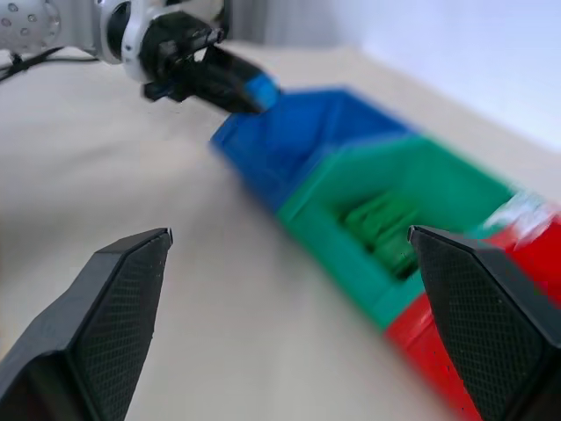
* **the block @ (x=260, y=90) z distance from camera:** 27.4 cm
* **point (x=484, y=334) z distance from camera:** 6.9 cm
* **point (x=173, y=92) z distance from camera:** 29.4 cm
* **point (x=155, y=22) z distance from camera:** 25.7 cm
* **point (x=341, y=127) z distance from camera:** 41.0 cm
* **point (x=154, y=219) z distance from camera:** 30.8 cm
